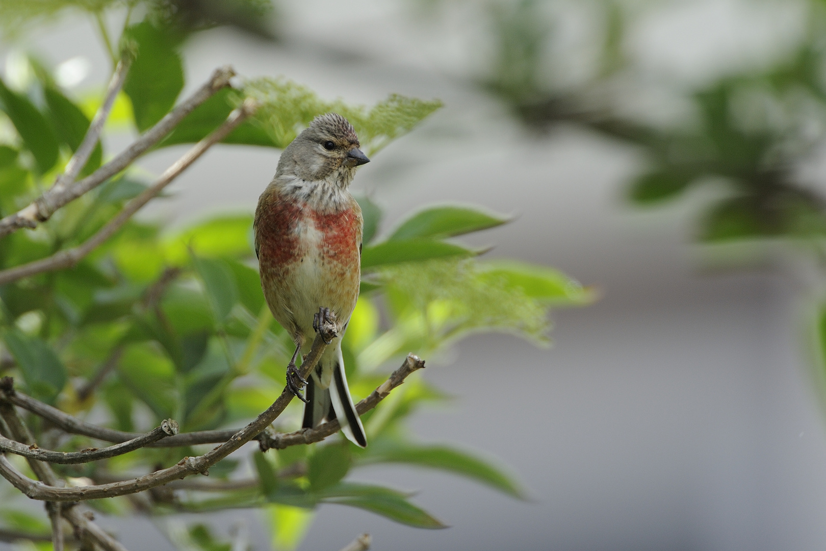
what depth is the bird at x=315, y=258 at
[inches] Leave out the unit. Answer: 18.3
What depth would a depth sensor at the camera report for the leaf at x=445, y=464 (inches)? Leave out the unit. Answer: 22.4
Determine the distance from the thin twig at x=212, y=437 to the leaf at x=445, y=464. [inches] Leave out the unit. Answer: 7.0
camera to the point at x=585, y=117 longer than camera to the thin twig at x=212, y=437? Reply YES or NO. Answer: YES
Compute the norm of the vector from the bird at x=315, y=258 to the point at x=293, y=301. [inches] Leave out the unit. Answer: 0.7
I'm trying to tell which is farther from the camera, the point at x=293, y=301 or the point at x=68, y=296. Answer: point at x=68, y=296
